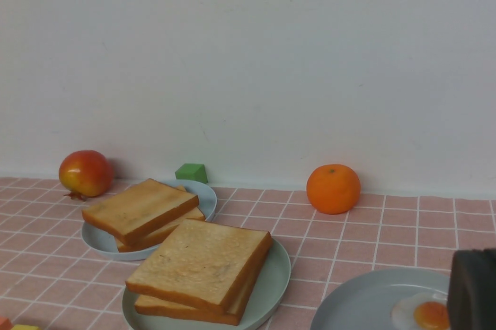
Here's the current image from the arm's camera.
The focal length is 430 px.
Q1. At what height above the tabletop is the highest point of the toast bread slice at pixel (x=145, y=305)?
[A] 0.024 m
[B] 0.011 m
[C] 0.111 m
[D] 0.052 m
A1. A

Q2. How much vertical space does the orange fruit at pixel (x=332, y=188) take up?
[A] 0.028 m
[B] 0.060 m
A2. B

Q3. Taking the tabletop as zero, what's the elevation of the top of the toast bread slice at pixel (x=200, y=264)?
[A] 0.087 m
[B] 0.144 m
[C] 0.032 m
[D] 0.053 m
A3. D

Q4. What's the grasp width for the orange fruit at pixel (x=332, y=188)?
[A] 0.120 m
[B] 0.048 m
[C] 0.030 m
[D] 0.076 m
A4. D

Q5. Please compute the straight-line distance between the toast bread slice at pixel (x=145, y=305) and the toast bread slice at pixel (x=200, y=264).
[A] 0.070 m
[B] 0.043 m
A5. A

